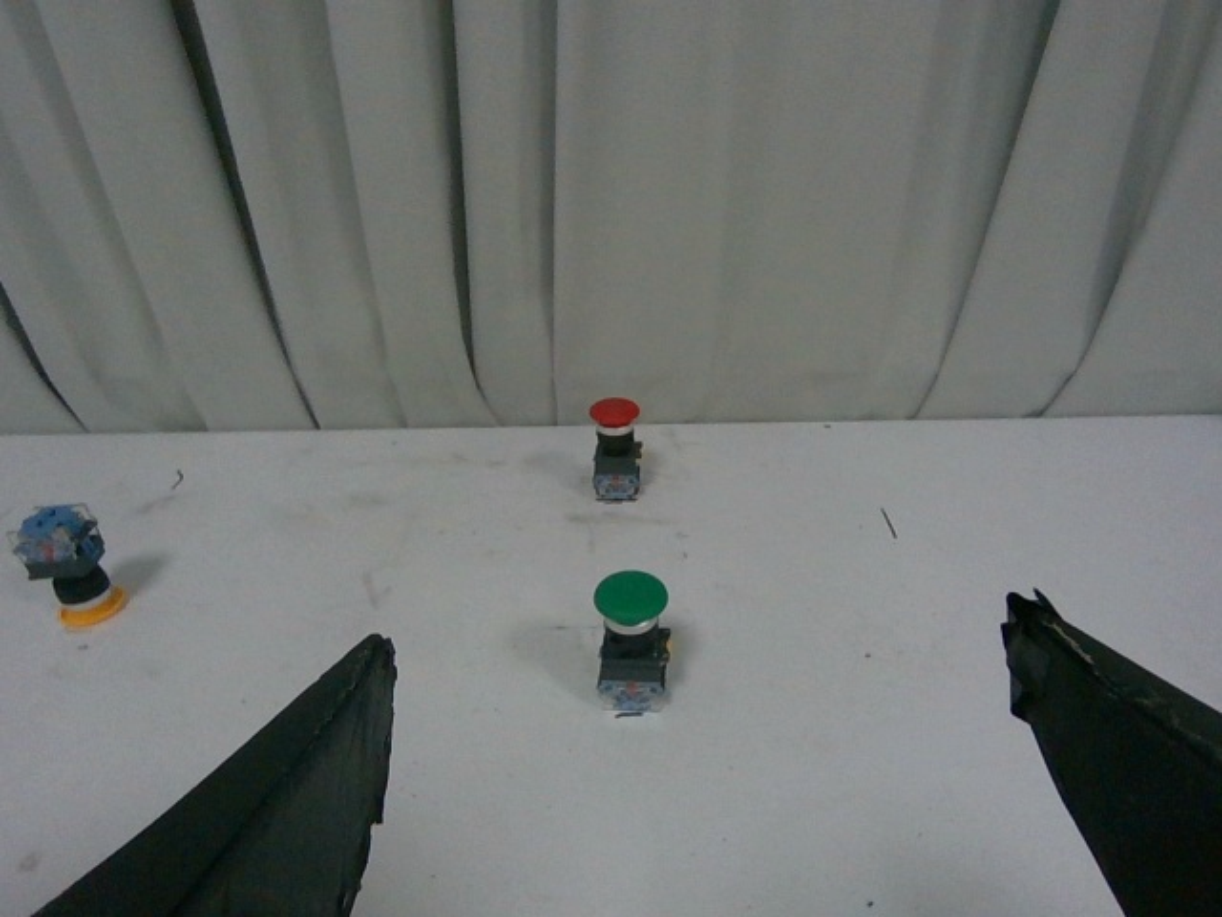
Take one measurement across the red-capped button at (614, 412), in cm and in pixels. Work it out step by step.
Real size ≈ 3.6 cm
Opposite edges: (590, 412), (638, 412)
Size in pixels = 638 − 590 = 48 px
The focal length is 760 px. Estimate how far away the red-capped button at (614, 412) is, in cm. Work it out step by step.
Distance = focal length × real size / size in pixels = 760 × 3.6 / 48 = 57.0 cm
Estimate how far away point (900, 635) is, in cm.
46.8
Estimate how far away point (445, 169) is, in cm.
56.3
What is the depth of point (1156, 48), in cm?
51.5
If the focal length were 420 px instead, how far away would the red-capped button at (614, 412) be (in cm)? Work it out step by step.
Distance = focal length × real size / size in pixels = 420 × 3.6 / 48 = 31.5 cm
